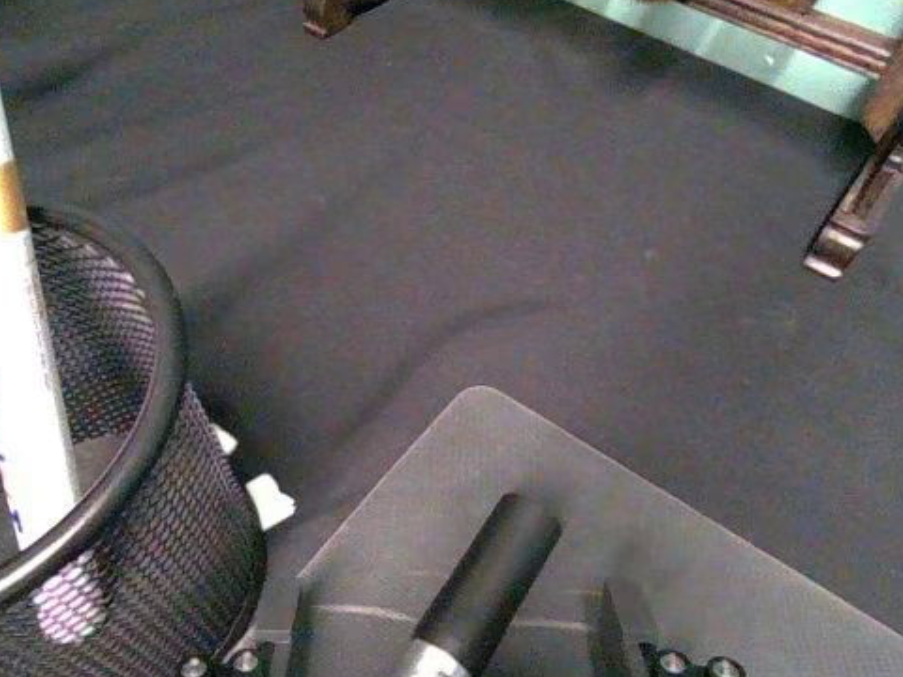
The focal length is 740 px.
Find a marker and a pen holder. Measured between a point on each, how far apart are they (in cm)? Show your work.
Marker: pixel (461, 627), depth ≈ 17.8 cm
Pen holder: pixel (143, 538), depth ≈ 13.1 cm
Gap across the image ≈ 6.7 cm
Depth gap = 17.8 - 13.1 = 4.7 cm
Straight-line distance = √(gap across the image² + depth gap²) = √(6.7² + 4.7²) = 8.2 cm
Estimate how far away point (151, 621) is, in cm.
14.9
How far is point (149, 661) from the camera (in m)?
0.159
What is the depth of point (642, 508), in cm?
21.4
